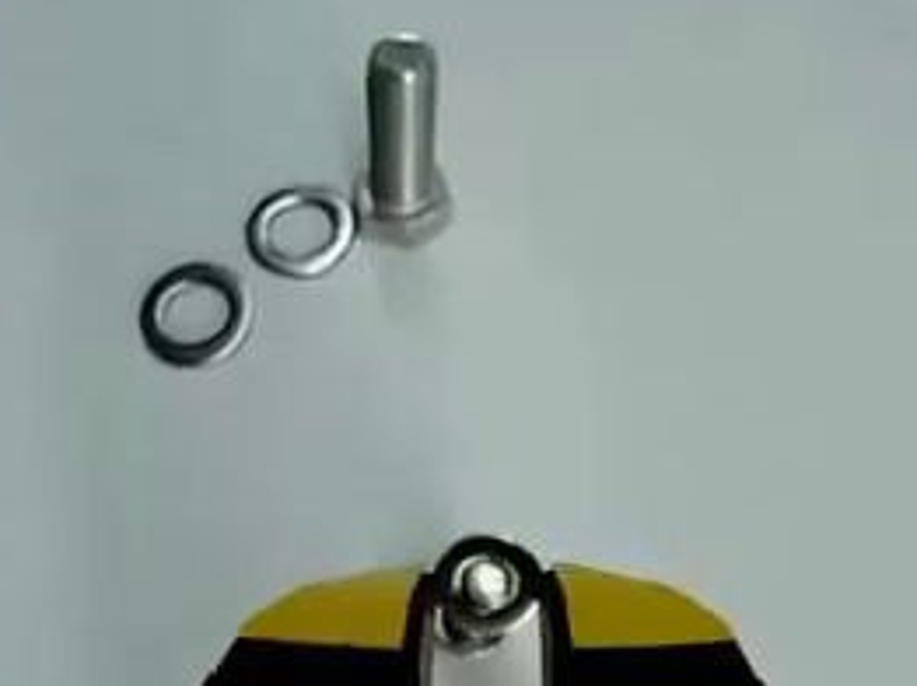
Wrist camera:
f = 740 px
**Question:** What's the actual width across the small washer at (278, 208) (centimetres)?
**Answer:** ~3.6 cm

